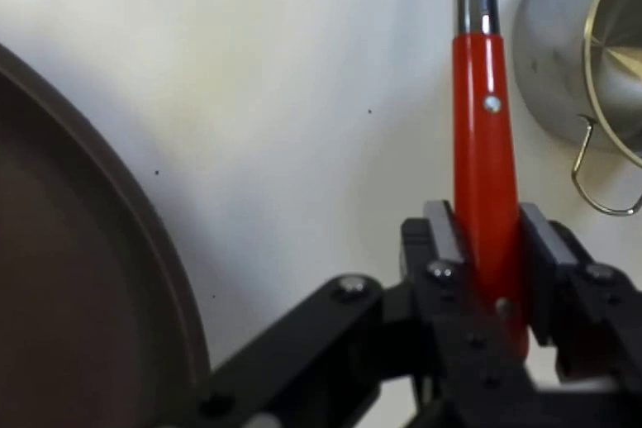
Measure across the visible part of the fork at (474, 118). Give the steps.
Real size ≈ 1.6 cm
Edge pixels: (452, 120), (510, 116)
Apparent size = √((510 - 452)² + (120 - 116)²) = 58 px
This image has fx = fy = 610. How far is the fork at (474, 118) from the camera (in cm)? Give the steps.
Depth = focal length · real size / apparent size = 610 · 1.6 / 58 = 16.8 cm
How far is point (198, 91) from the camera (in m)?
0.244
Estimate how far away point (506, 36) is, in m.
0.261
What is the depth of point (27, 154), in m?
0.229
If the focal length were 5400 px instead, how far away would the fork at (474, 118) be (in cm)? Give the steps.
Depth = focal length · real size / apparent size = 5400 · 1.6 / 58 = 149.0 cm
